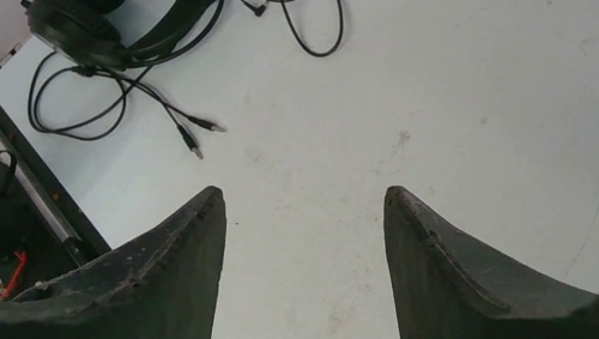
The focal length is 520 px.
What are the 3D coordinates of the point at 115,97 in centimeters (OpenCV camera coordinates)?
(-21.4, -8.4, 59.8)

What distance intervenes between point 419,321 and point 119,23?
63.1 cm

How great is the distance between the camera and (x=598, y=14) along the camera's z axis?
0.448 m

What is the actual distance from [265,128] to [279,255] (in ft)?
0.424

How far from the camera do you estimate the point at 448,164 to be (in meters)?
0.446

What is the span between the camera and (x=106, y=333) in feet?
0.212

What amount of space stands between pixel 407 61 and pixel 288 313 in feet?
0.845

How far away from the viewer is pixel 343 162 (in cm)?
47.9

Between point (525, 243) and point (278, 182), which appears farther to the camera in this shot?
point (278, 182)

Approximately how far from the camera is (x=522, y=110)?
17.37 inches

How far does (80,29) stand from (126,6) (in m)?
0.115

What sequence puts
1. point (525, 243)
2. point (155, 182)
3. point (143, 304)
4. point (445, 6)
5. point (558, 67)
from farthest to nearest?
1. point (155, 182)
2. point (445, 6)
3. point (558, 67)
4. point (525, 243)
5. point (143, 304)

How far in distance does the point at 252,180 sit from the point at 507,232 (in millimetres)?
234

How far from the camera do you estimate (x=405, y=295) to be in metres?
0.118

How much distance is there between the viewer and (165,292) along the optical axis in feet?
0.296

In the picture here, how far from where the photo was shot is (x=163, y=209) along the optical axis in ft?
1.719

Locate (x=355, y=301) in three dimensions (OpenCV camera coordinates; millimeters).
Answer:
(46, 108, 433)

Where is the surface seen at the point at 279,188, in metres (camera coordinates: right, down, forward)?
(-0.018, 0.017, 0.490)

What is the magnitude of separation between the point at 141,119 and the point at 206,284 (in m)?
0.483

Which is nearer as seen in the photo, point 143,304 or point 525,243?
point 143,304

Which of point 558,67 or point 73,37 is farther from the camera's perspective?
point 73,37

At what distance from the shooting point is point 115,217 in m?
0.539

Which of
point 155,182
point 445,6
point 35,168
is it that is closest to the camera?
point 445,6
